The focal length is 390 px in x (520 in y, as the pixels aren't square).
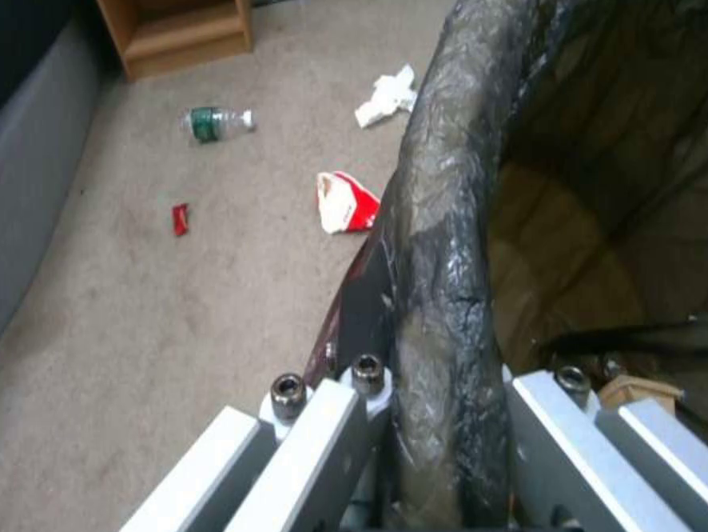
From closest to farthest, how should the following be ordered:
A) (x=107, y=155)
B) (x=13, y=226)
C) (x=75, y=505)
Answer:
(x=75, y=505), (x=13, y=226), (x=107, y=155)

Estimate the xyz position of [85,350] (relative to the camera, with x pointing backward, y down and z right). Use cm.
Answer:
(-65.2, 10.8, -45.9)

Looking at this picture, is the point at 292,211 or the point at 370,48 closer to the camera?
the point at 292,211

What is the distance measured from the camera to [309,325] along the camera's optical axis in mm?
639

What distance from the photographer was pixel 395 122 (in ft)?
3.014

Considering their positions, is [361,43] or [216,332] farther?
[361,43]

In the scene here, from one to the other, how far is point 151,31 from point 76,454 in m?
1.021

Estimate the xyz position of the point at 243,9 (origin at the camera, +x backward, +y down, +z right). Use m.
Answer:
(-1.167, -0.580, -0.334)

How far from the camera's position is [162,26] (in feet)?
3.992

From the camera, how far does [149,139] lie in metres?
0.989

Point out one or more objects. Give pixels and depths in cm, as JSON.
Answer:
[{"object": "red-and-white wrapper", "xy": [347, 203], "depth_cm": 74.5}]

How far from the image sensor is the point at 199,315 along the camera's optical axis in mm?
670

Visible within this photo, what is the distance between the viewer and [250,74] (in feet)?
3.689

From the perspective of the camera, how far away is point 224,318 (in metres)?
0.663

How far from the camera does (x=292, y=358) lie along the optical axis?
23.94 inches

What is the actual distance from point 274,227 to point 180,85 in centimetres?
60.4

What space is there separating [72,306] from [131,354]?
17.6cm

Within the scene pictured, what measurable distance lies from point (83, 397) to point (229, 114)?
57.0 cm
